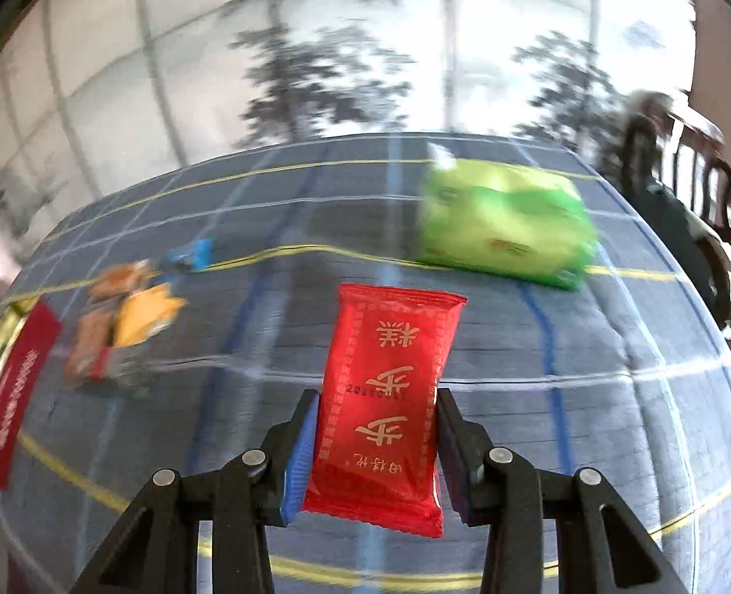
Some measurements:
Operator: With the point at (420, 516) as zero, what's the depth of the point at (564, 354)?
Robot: 81 mm.
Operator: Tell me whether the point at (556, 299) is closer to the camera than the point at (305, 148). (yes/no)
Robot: Yes.
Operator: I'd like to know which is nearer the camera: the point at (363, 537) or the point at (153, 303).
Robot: The point at (363, 537).
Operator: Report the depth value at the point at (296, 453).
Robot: 78 mm.
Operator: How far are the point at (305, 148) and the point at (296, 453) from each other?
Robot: 496 mm.
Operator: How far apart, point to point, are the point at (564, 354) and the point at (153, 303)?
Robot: 302 mm.
